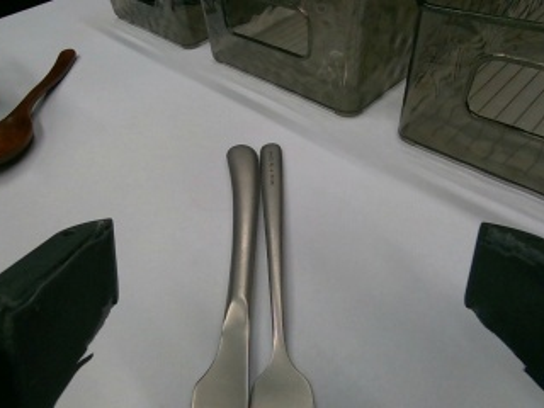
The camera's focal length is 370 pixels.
Operator: Does the camera see the spot at pixel (x=147, y=99) from a shorter distance than the metal knife located at (x=237, y=255)? True or false?
Robot: false
Operator: If you measured straight from the metal knife located at (x=237, y=255) to the spot at pixel (x=164, y=169) with a ruler, what would you get in centimetres? Round it. Just the number.
Robot: 9
Operator: i need the depth for the spot at pixel (x=524, y=111)
I need it in centimetres. Round it. Just the number.
Robot: 23
Operator: Looking at this photo, what's the depth of the spot at pixel (x=164, y=169) in centimetres? Round it. Just the number.
Robot: 23
Operator: Tell me: the spot at pixel (x=376, y=192) or the spot at pixel (x=405, y=305), which is nearer the camera?
Robot: spot at pixel (x=405, y=305)
Operator: the spot at pixel (x=162, y=41) further from lens than the spot at pixel (x=281, y=262)
True or false?
Robot: true
Operator: how far is it the spot at pixel (x=147, y=99) to the spot at pixel (x=376, y=192)
I need it in centimetres. Round it. Just the number.
Robot: 19
